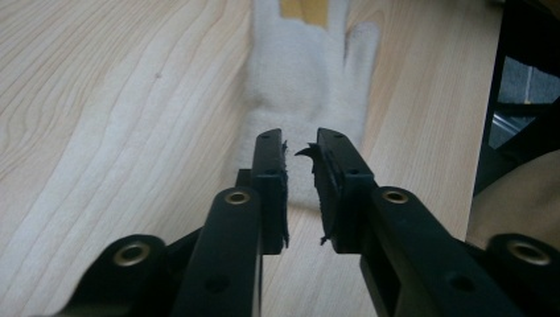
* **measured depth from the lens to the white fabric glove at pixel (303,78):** 197 millimetres
